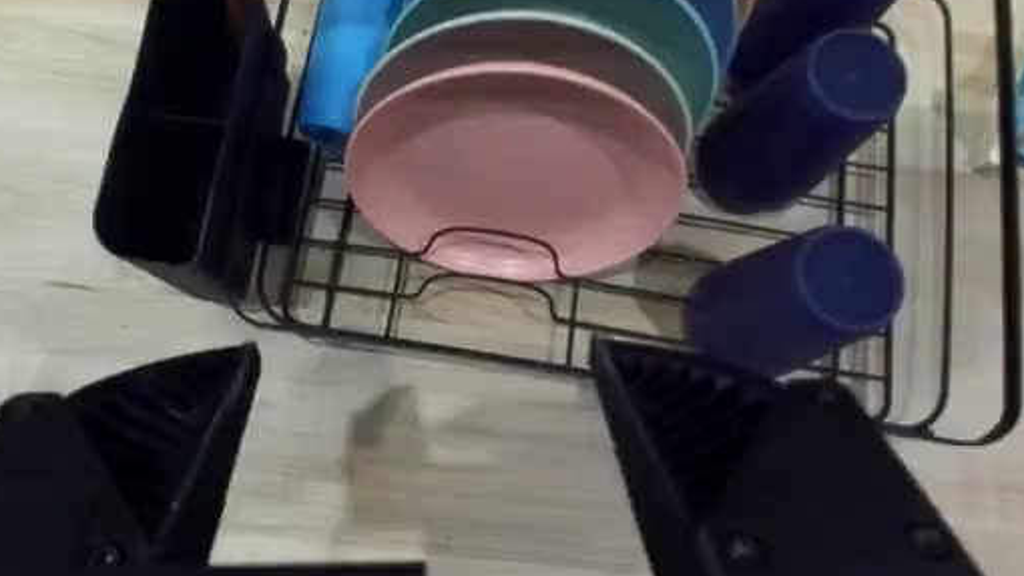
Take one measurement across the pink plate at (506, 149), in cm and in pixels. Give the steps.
Actual size ≈ 17.2 cm
Edges: (346, 171), (685, 171)
Size in pixels = 685 − 346 = 339 px
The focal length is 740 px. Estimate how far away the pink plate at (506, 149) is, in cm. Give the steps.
Depth = focal length × actual size ÷ size in pixels = 740 × 17.2 ÷ 339 = 37.5 cm
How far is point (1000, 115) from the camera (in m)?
0.404
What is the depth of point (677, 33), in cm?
34.0
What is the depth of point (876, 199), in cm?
47.9
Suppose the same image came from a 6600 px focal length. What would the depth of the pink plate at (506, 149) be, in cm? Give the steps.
Depth = focal length × actual size ÷ size in pixels = 6600 × 17.2 ÷ 339 = 334.9 cm
